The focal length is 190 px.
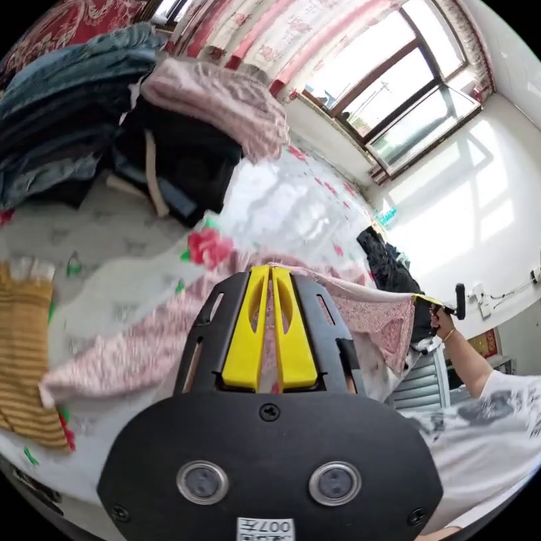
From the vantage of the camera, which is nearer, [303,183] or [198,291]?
[198,291]

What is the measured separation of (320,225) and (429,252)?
161.5 cm

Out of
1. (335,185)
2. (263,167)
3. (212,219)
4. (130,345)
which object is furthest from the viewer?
(335,185)

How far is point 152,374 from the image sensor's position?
0.921 feet

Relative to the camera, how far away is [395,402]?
1.541 metres

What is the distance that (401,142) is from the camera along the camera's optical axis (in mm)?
1645

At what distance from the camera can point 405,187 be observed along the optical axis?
183.3 centimetres

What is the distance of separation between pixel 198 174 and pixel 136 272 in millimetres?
258

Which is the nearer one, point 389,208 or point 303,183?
point 303,183

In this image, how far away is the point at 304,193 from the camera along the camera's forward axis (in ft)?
3.298

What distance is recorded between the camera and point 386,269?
1091 mm

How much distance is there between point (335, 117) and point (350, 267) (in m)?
1.787

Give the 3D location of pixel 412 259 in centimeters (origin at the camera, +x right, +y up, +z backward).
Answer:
(158.4, 11.6, -173.3)

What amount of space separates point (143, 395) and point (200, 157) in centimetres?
48.7

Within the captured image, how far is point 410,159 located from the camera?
1.607m

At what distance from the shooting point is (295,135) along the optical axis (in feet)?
4.951

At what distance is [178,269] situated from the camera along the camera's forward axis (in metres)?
0.409

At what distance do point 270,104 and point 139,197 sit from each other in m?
0.417

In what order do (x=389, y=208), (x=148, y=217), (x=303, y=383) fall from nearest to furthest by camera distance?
(x=303, y=383), (x=148, y=217), (x=389, y=208)

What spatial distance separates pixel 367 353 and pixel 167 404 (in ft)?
2.644

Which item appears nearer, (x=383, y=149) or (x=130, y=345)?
(x=130, y=345)

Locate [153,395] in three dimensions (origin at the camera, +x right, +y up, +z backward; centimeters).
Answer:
(-21.9, -23.2, -26.1)

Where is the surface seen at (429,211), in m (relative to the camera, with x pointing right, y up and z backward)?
(1.808, 0.663, -1.599)
